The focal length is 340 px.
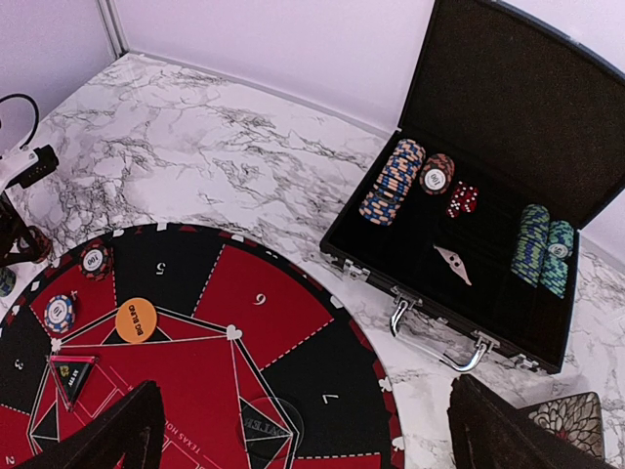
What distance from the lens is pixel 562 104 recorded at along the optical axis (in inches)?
10.76

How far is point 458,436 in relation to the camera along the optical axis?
84mm

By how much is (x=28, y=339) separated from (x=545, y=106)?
644 millimetres

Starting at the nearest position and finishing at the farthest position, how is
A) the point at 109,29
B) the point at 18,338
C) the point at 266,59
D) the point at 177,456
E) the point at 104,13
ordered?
the point at 177,456, the point at 18,338, the point at 266,59, the point at 104,13, the point at 109,29

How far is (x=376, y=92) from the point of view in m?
0.439

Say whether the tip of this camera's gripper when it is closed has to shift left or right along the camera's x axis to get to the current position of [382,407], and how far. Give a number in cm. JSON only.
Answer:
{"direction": "right", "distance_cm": 7.2}

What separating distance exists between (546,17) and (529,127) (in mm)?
131

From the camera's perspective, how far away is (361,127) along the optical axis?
0.472 meters

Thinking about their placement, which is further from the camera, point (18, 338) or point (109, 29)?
point (109, 29)

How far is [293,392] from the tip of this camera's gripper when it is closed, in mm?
215

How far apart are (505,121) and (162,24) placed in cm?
60.5

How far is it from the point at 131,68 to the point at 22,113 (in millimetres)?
244

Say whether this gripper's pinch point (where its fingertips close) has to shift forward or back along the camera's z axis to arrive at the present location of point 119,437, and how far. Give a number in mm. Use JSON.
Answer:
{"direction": "back", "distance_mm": 28}

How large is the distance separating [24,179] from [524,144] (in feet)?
1.873

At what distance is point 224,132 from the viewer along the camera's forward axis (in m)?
0.458

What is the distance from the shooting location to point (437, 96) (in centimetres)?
36.0

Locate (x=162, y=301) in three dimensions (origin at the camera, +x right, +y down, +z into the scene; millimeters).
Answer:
(-148, 72, 326)

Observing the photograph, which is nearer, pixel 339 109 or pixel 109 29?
pixel 339 109

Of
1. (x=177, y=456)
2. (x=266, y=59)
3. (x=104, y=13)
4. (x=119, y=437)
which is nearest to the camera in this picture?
(x=119, y=437)

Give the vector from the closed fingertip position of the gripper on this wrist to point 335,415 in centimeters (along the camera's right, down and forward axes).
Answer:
(2.7, 11.5, 18.2)

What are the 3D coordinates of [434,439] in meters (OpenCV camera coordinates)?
(0.124, 0.197, 0.264)

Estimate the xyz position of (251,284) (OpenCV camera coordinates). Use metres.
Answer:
(-0.054, 0.054, 0.340)

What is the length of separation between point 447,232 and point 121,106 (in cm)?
54.5

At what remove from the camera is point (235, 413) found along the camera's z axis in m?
0.273

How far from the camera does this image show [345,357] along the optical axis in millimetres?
305

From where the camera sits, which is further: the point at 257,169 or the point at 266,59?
the point at 266,59

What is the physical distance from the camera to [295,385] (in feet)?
0.950
